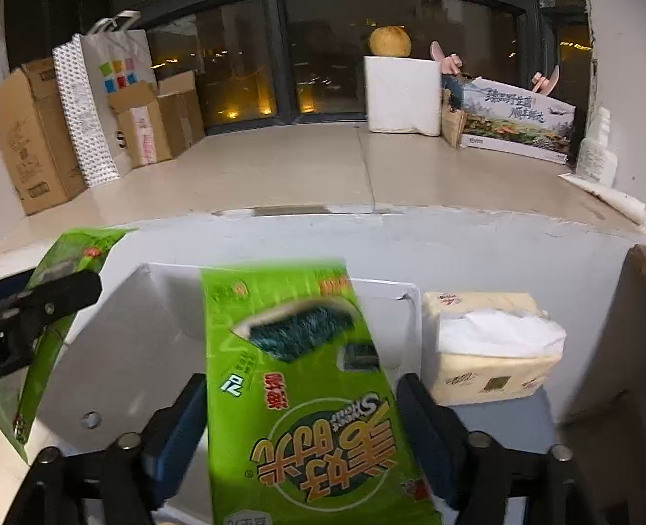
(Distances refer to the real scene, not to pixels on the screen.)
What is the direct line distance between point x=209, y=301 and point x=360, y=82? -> about 805 millimeters
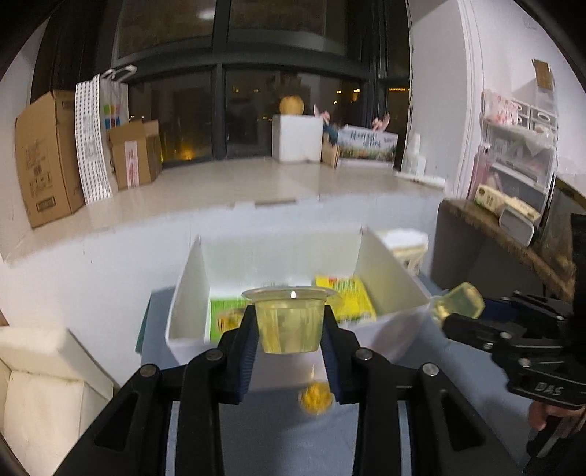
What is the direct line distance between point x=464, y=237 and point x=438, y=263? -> about 202 millimeters
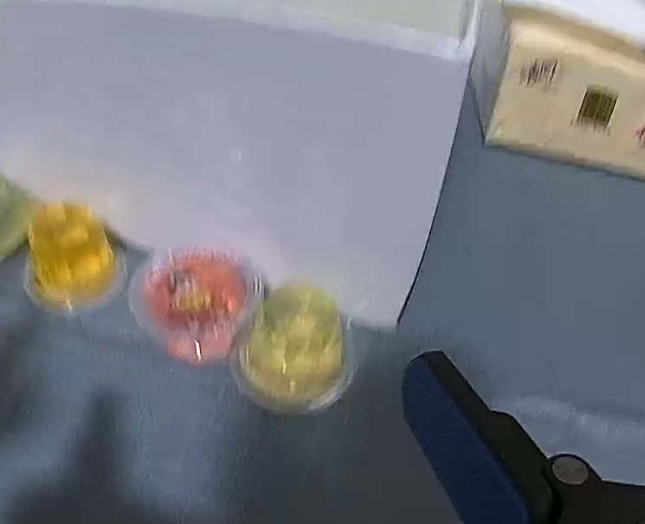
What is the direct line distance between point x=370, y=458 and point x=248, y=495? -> about 44 millimeters
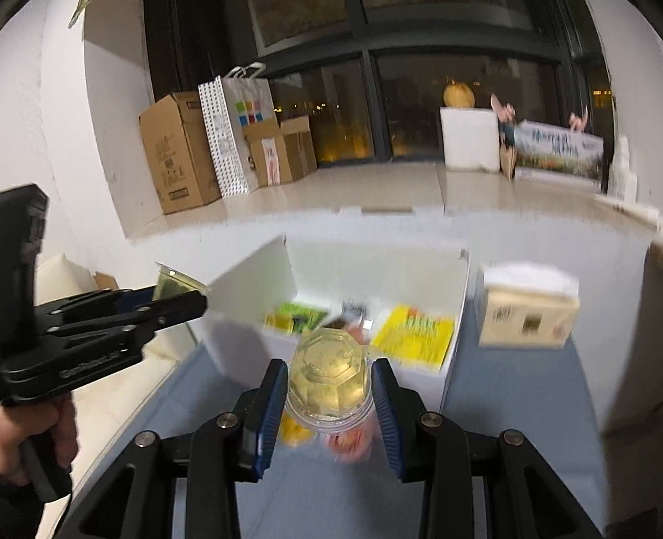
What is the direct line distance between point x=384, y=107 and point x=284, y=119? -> about 381 millimeters
